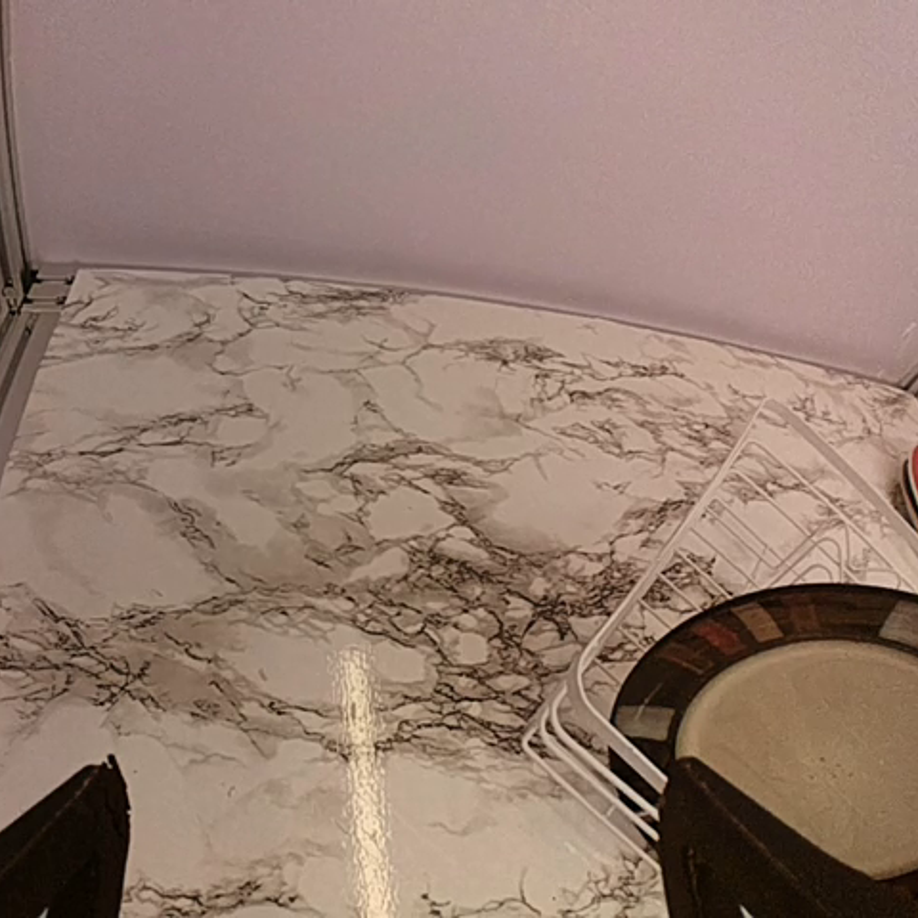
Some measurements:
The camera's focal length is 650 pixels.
Looking through the camera, the black-rimmed plate located at (832, 718) is about twenty-one centimetres away.
Relative to the end effector, the black-rimmed plate located at (832, 718) falls on the right.
